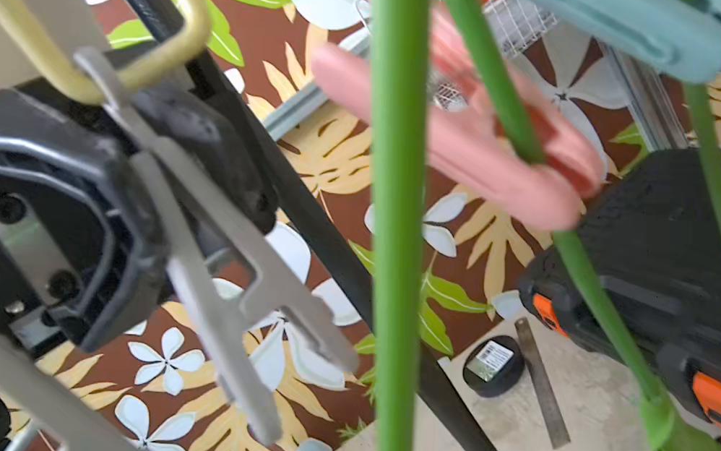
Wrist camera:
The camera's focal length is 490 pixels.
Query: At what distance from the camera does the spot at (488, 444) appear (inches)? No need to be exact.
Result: Approx. 12 in.
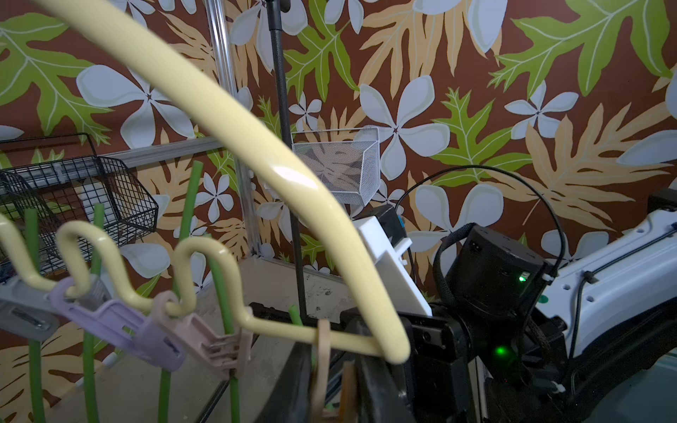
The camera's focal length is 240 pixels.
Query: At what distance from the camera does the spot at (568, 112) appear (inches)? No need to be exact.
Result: Approx. 17 in.
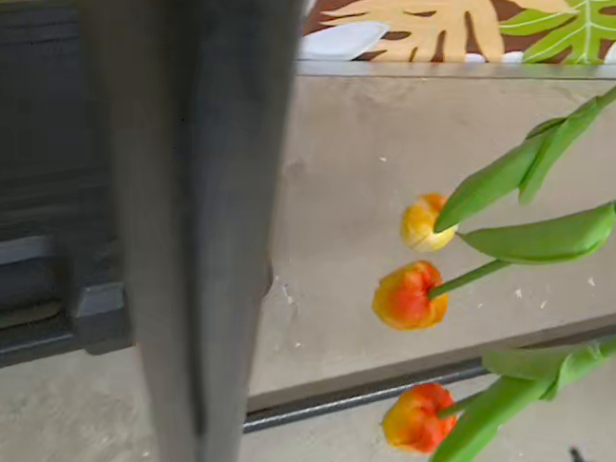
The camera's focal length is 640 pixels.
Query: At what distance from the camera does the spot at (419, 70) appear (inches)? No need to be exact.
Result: Approx. 26 in.
